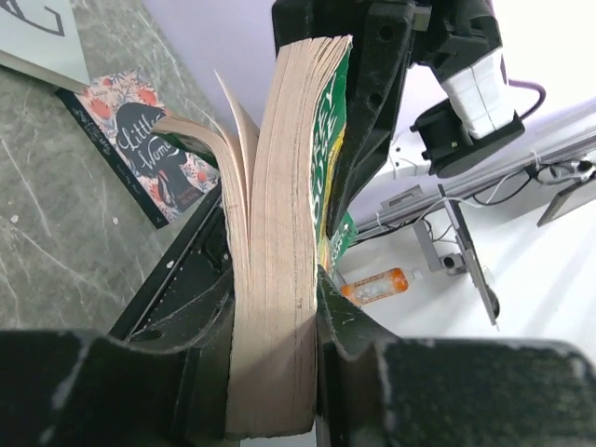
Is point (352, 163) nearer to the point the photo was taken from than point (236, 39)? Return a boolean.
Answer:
true
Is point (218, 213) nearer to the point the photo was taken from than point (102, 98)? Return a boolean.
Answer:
false
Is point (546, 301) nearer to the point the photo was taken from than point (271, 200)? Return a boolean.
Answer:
false
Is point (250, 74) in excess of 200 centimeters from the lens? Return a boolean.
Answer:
false
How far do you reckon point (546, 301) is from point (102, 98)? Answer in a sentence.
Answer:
I get 124.4 centimeters.
